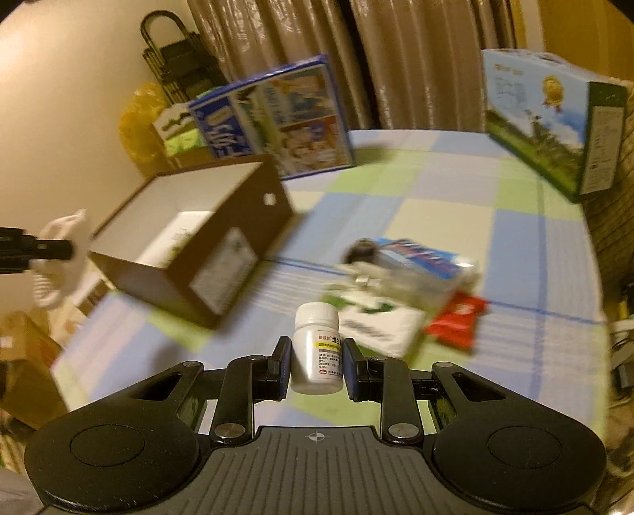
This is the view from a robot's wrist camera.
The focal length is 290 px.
Tell me how far into the scene the brown box located at (222, 253) sits, measured from the camera. ~363 mm
Tell me how far into the scene the white pill bottle located at (317, 348) sits, measured from the camera. ~124 mm
Tell me how far into the scene the red packet located at (455, 320) sits, measured from the camera. ~261 mm
Tell me how far into the scene the blue-labelled tube pack located at (424, 256) sits, measured from the camera. ~282 mm
Tell me how far into the scene the cloth located at (79, 235) sits, measured from the camera. ~229 mm
